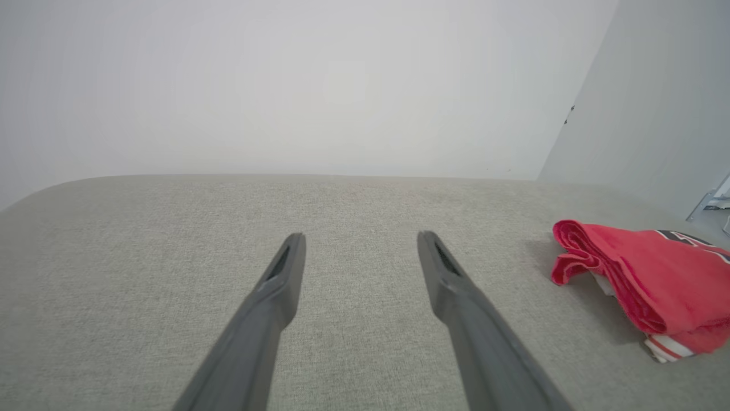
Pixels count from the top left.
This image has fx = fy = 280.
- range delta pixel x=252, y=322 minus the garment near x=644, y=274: -173 millimeters
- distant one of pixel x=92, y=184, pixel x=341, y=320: pixel x=92, y=184
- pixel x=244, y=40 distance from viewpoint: 463 millimeters
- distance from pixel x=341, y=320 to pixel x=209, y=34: 479 millimeters
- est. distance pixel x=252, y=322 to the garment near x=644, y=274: 326 millimeters
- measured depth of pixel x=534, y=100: 660 millimeters
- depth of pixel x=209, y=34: 448 millimeters
